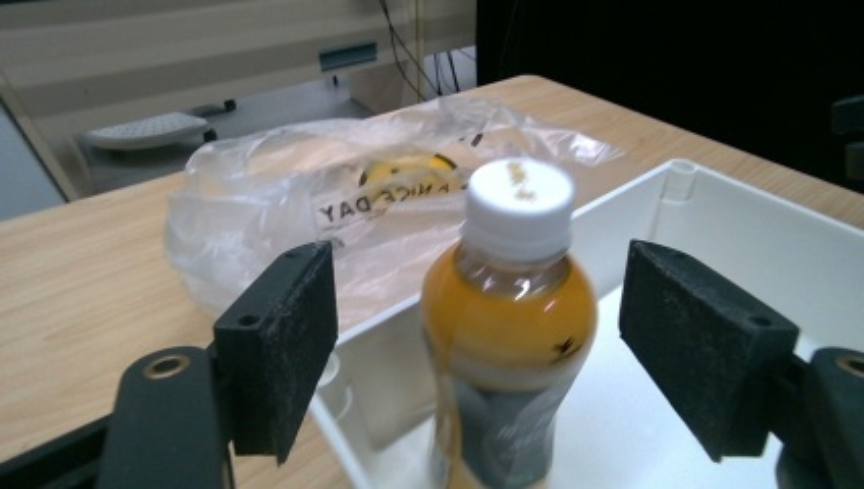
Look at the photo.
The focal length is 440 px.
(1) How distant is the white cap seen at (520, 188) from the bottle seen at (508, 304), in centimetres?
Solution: 3
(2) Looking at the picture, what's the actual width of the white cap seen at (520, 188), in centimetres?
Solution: 3
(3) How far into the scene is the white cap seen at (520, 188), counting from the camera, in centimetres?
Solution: 12
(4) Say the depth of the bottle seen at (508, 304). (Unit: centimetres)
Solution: 13
